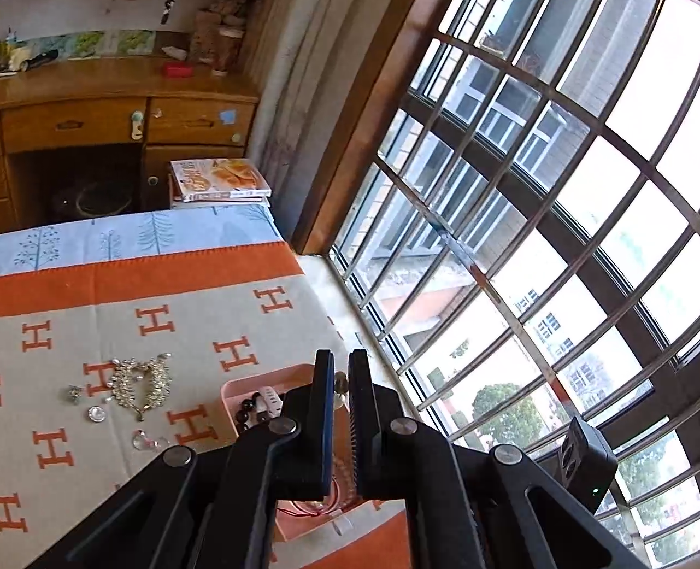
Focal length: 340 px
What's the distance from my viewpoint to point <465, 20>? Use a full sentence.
Along the camera's viewing axis, point <465, 20> is 22.9 inches out.

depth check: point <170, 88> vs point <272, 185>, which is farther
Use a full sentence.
Given point <170, 88> and point <272, 185>, the farther one from the lens is point <272, 185>.

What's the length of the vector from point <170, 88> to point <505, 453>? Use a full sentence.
A straight line from point <170, 88> to point <505, 453> would be 41.4 inches long.

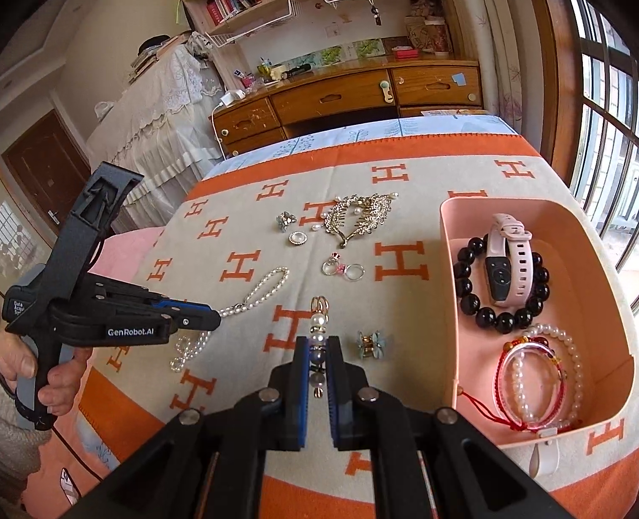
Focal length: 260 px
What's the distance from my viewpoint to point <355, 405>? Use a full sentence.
Along the camera's viewing axis, point <355, 405> is 2.8 inches out.

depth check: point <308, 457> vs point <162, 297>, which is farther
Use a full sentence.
Given point <308, 457> and point <162, 297>, the farther one from the lens is point <162, 297>.

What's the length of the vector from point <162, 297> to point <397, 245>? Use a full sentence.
A straight line from point <162, 297> to point <397, 245> would be 8.6 inches long.

